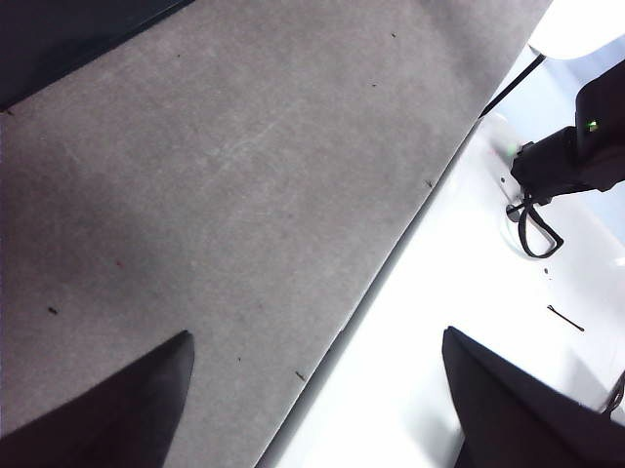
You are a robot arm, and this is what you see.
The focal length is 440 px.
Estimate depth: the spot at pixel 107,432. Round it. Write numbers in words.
three inches
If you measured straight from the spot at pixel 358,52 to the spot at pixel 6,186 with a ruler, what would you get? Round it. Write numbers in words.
twelve inches
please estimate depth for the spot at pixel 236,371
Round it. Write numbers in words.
eleven inches
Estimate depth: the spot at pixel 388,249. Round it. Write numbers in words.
fifteen inches
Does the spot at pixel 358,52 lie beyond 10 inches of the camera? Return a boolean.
true
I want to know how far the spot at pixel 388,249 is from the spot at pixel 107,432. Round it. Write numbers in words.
twelve inches
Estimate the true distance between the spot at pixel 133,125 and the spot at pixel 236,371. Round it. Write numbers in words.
seven inches
